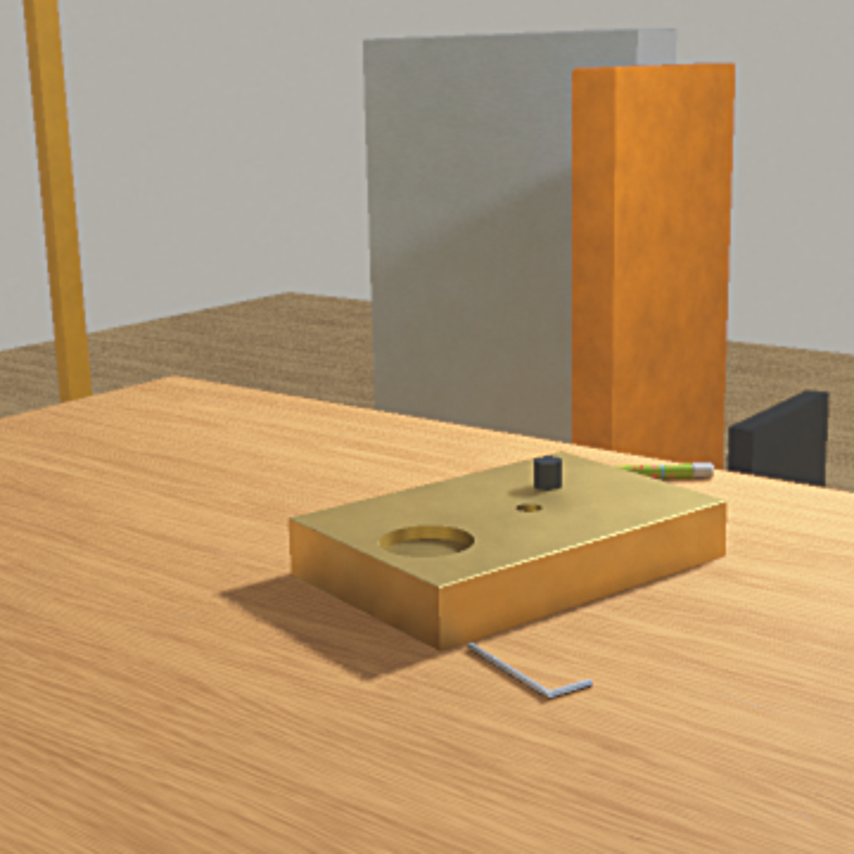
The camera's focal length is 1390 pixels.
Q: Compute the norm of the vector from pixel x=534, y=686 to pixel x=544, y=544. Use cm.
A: 10
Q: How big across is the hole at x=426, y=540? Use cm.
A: 5
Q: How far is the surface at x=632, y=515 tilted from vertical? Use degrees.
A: 88
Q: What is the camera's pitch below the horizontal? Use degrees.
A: 15
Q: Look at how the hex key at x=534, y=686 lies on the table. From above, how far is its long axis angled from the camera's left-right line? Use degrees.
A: 59
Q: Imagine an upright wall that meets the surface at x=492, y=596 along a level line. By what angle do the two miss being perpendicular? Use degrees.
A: 90
